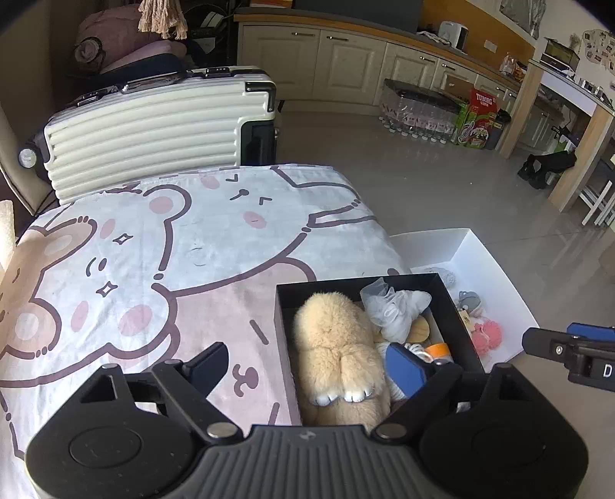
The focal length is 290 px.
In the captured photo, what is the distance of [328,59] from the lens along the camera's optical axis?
105.6 centimetres

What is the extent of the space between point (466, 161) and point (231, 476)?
5.080ft

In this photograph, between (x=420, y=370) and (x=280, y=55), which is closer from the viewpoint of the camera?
(x=420, y=370)

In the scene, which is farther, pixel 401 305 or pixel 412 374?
pixel 401 305

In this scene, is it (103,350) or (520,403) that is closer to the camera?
(520,403)

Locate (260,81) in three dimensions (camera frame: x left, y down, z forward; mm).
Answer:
(83, -358, 423)

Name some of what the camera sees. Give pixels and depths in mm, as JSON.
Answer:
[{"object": "tan plush rabbit", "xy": [338, 345], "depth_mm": 247}, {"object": "bedspread", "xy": [153, 250], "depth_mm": 382}, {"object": "black box", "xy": [282, 345], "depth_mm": 262}]

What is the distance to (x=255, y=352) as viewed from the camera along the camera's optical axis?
30.7 centimetres

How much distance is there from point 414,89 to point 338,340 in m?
1.407

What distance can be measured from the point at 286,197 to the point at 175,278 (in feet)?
0.796

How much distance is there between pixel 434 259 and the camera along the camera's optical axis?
0.649 metres

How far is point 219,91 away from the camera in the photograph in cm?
40.2

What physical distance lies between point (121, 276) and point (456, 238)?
692mm

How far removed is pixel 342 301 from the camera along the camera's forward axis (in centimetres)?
26.8

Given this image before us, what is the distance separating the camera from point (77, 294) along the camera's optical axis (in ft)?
1.039

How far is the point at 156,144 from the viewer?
436mm

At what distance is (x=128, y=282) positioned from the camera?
0.341 metres

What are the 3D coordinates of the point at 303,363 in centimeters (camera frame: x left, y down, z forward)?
(0.3, 7.3, 24.5)
